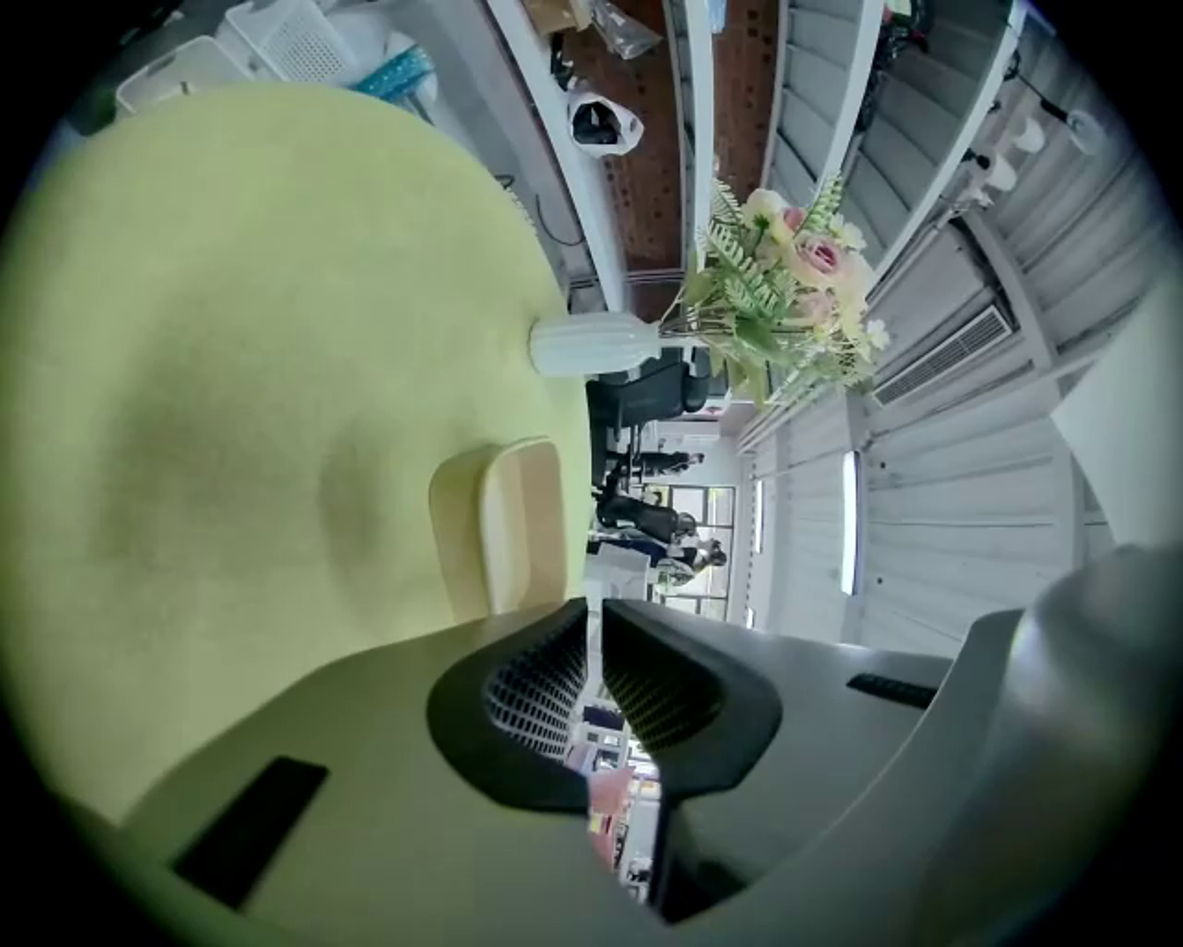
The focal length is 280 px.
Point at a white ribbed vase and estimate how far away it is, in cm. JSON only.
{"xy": [588, 343], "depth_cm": 26.2}
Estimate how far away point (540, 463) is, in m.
0.26
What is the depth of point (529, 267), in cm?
26.2
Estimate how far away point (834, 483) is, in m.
2.76
